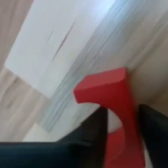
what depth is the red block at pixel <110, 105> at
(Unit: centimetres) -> 8.8 centimetres
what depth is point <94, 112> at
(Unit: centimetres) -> 8.9 centimetres
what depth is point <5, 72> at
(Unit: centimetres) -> 13.2 centimetres
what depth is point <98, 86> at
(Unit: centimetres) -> 8.5 centimetres
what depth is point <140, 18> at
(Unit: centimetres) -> 9.1 centimetres
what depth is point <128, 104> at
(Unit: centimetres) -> 8.5 centimetres
